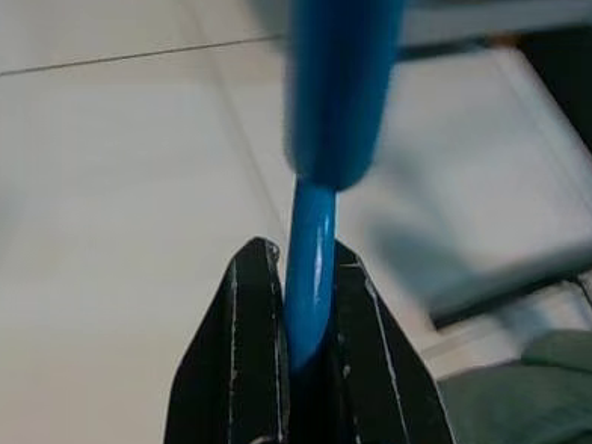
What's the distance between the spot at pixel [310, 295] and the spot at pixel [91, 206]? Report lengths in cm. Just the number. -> 76
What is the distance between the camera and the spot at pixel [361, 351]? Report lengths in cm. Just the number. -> 8
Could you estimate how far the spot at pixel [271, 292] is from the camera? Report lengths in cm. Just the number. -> 9
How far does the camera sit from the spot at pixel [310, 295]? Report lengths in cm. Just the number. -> 8
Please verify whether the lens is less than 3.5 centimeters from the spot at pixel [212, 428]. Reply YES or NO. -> NO.
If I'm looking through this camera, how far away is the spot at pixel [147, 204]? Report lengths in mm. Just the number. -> 811
